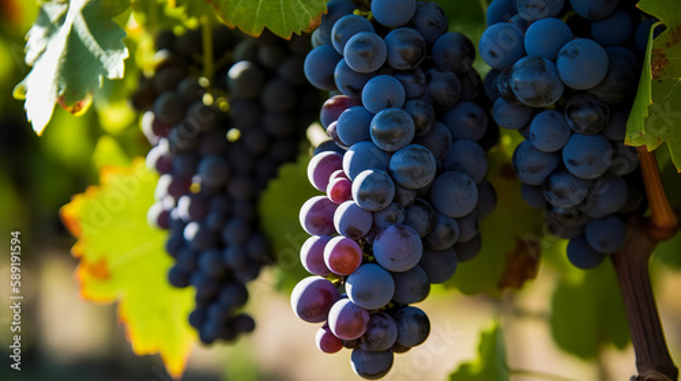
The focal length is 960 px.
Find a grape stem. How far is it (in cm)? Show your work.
Position in the image: (207, 48)
Endpoints: (206, 17), (209, 79)
Size in pixels = √((209 − 206)² + (79 − 17)²) = 62 px
True size ≈ 2.7 cm
Depth = focal length × true size / size in pixels = 960 × 2.7 / 62 = 41.8 cm
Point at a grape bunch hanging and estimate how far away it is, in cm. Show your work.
Position in the image: (219, 161)
Endpoints: (206, 343), (230, 33)
Size in pixels = √((230 − 206)² + (343 − 33)²) = 311 px
True size ≈ 13.6 cm
Depth = focal length × true size / size in pixels = 960 × 13.6 / 311 = 42.0 cm
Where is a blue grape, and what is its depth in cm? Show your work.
Position in the image: (582, 64)
Endpoints: (565, 83), (598, 45)
Size in pixels = √((598 − 565)² + (83 − 45)²) = 50 px
True size ≈ 1.6 cm
Depth = focal length × true size / size in pixels = 960 × 1.6 / 50 = 30.7 cm
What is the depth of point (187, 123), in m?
0.41
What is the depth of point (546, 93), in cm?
30.6
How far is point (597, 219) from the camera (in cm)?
33.6
